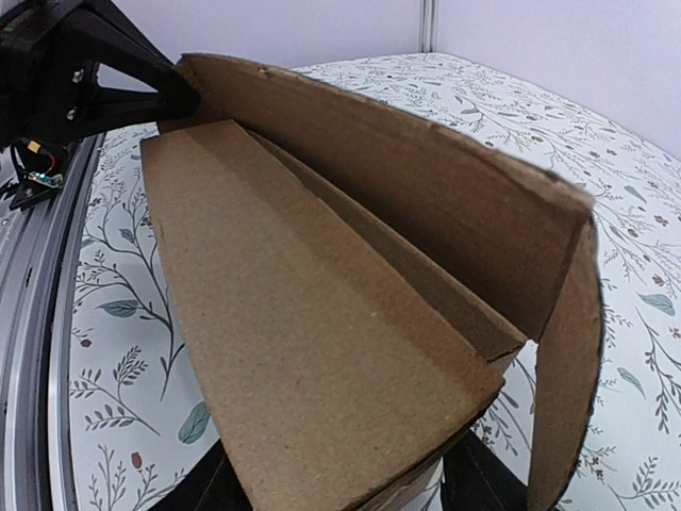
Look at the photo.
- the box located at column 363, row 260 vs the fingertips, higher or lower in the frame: higher
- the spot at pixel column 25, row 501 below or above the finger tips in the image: below
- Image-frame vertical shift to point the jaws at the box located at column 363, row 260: up
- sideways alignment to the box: right 0.4 cm
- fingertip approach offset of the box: 2.1 cm
